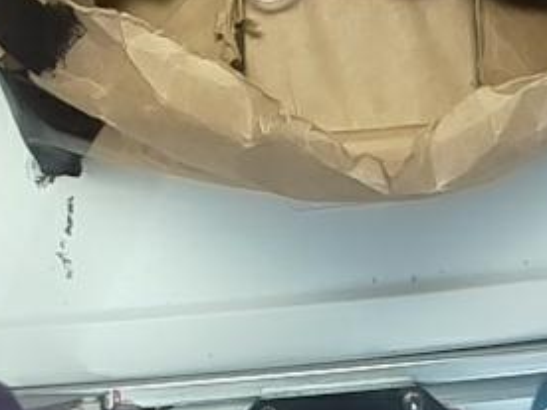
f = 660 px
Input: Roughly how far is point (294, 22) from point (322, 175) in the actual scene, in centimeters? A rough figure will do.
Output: Somewhere around 14 cm.
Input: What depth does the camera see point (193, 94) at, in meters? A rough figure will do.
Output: Approximately 0.17 m.
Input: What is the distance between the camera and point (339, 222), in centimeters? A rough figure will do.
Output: 29 cm.
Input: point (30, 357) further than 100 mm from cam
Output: Yes
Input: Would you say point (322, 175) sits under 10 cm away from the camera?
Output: No
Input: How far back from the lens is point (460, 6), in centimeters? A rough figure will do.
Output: It's 29 cm away.
